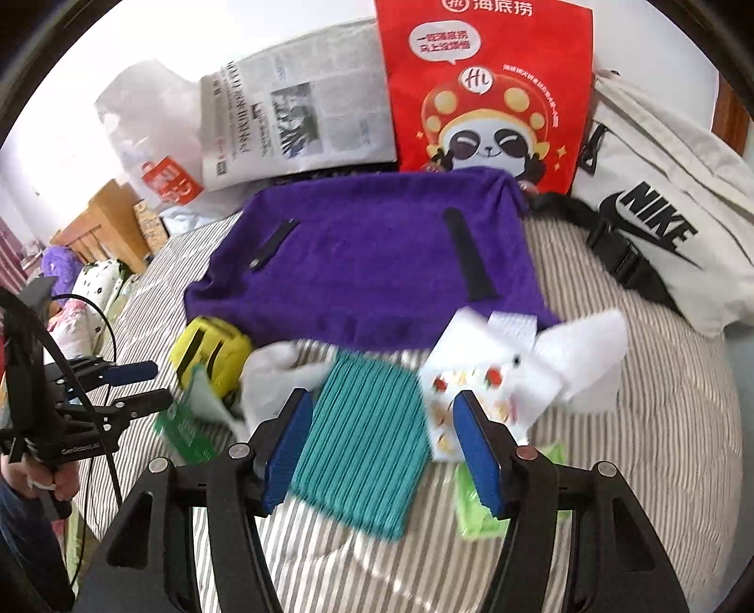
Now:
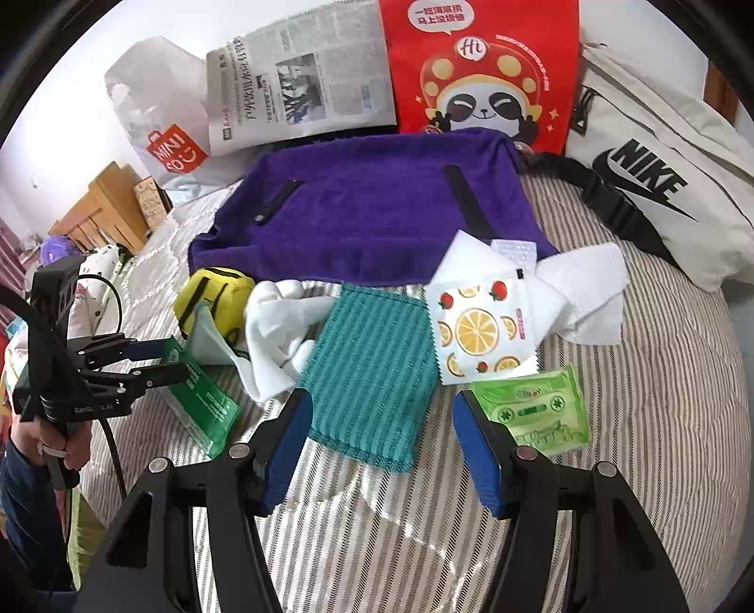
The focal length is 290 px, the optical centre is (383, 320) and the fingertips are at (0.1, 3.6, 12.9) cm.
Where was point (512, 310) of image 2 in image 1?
[506, 396]
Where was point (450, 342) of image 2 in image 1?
[442, 423]
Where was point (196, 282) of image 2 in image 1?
[191, 334]
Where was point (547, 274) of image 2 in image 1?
[546, 349]
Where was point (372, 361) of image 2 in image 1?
[366, 436]
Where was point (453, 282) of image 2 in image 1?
[448, 365]
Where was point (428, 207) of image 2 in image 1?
[427, 259]
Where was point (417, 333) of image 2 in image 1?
[410, 409]
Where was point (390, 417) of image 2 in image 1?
[383, 488]
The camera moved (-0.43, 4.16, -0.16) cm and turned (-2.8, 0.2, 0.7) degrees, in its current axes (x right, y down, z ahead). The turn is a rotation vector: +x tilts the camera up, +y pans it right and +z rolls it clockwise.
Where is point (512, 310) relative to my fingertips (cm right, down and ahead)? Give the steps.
Match in image 1: (506, 396)
Lens distortion: too large to triangulate
Depth by eye ≈ 15.9 cm
Right of the camera ≈ 7.6 cm
Down from the camera ≈ -0.6 cm
Offset = (right, down, depth) - fingertips = (7.6, -0.6, 15.9) - (0.1, 3.6, 12.9) = (7.5, -4.2, 3.0) cm
Would the fingertips close on that exact spot? no
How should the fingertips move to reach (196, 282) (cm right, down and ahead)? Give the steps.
Match in image 1: (191, 334)
Lens distortion: too large to triangulate
Depth by eye ≈ 25.1 cm
Right of the camera ≈ -19.2 cm
Down from the camera ≈ -3.9 cm
Offset = (right, down, depth) - fingertips = (-19.2, -3.9, 25.1) - (0.1, 3.6, 12.9) = (-19.3, -7.5, 12.2) cm
Would the fingertips close on that exact spot? no
